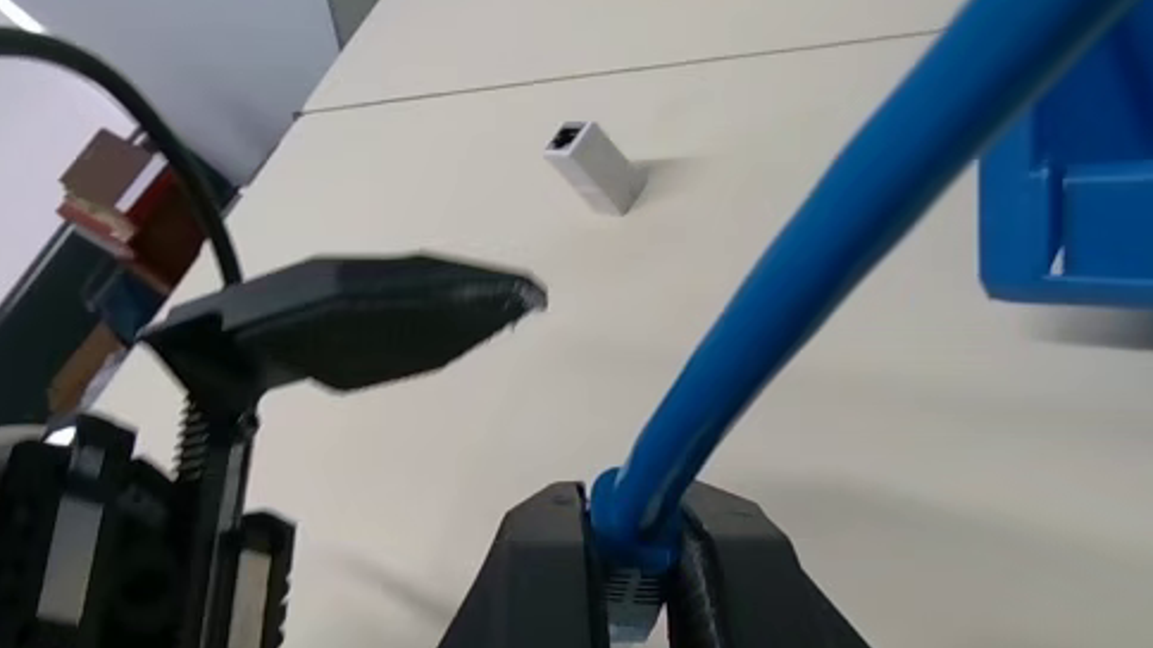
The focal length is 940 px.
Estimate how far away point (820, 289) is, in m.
0.062
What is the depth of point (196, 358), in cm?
16.8
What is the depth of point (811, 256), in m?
0.061
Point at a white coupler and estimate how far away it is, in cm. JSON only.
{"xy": [584, 165], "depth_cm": 33.1}
